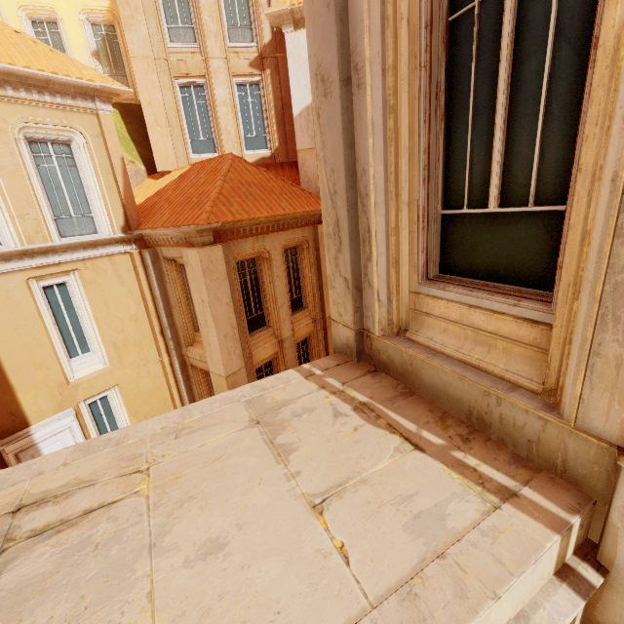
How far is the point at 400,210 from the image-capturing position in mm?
2746

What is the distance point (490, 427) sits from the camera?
228 cm

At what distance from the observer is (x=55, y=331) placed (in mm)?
8891

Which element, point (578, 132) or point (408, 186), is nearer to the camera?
point (578, 132)

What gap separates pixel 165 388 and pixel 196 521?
10924 millimetres

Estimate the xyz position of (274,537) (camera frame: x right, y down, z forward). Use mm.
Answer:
(-212, 1277, 1765)

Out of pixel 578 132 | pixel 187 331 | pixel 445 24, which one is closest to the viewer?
pixel 578 132

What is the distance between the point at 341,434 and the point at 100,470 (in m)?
1.87

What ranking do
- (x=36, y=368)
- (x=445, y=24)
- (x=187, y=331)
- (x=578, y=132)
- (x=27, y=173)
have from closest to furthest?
(x=578, y=132) → (x=445, y=24) → (x=27, y=173) → (x=36, y=368) → (x=187, y=331)

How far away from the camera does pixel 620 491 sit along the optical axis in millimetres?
1582

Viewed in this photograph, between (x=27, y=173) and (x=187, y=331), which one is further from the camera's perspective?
(x=187, y=331)

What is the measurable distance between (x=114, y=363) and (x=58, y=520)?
9398 mm

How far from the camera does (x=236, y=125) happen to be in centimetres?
1305

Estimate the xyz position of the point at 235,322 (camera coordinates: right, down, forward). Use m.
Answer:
(-2.32, 0.31, 9.48)

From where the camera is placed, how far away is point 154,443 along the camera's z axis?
2.62 metres

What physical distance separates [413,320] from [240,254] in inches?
300

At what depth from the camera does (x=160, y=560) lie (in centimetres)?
171

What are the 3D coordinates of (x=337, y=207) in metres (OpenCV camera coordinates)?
(0.26, -1.06, 3.16)

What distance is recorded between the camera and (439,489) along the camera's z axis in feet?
6.38

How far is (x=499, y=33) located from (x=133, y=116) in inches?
749

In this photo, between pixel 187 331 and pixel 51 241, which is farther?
pixel 187 331

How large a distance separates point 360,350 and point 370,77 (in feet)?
8.32

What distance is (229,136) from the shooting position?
13031 mm
